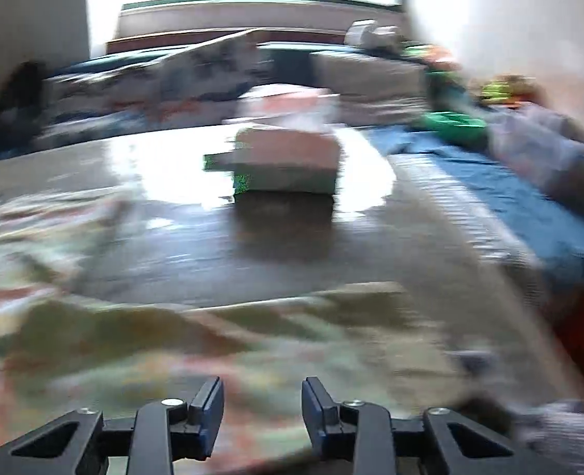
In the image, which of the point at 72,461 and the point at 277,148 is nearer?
the point at 72,461

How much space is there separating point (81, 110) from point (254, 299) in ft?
5.941

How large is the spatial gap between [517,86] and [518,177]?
0.519 m

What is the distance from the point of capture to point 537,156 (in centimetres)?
126.3

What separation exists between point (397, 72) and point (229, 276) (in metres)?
1.917

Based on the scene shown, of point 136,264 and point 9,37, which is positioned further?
point 9,37

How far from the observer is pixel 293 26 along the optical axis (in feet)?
7.766

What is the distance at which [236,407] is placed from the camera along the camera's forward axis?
0.553 feet

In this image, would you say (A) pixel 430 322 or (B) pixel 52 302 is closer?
(B) pixel 52 302

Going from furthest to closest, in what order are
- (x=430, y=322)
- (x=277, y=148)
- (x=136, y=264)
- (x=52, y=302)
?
(x=277, y=148) > (x=136, y=264) > (x=430, y=322) > (x=52, y=302)

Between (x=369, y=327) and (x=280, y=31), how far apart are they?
2291mm

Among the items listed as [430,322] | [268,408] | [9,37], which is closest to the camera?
[268,408]

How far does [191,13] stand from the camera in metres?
2.199

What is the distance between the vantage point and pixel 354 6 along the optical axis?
2.382 m

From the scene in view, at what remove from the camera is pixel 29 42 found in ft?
5.109

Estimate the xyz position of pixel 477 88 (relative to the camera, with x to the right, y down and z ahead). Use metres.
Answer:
(0.966, -0.802, 1.742)

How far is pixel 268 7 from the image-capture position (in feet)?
7.475

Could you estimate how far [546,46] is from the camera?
4.394 ft

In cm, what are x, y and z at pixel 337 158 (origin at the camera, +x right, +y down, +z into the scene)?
(4.3, -7.4, 35.7)

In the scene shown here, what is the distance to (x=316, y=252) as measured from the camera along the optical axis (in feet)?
0.968

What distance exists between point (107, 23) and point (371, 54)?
1.556 meters

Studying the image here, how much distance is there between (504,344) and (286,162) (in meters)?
0.242

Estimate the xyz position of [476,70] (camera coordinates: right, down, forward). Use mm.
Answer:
(1060, -983, 1893)
